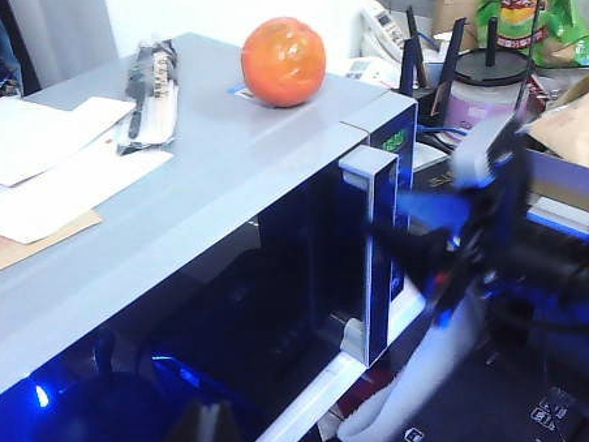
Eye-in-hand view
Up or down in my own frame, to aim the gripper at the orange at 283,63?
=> down
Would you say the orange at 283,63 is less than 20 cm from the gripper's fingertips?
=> nope
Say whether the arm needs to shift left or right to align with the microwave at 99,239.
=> left
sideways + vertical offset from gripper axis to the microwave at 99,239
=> 10.5 cm to the left, 15.1 cm down
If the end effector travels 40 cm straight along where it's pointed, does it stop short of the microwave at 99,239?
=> nope
